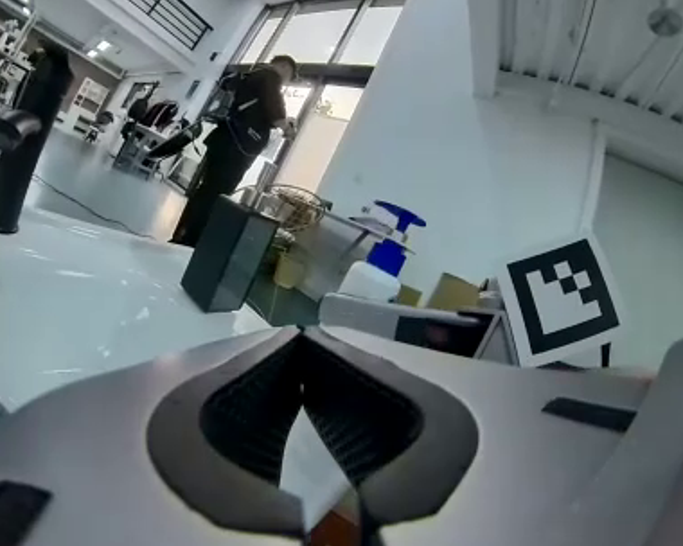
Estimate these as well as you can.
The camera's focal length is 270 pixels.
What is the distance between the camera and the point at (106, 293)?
~0.22 m.
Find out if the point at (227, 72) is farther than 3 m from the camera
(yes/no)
Yes.
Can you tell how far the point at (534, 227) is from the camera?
~1.91 m.
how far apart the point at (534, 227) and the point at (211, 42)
~6.21 m.
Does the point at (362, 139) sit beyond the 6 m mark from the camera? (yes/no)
No.
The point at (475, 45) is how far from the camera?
~1.47 m.
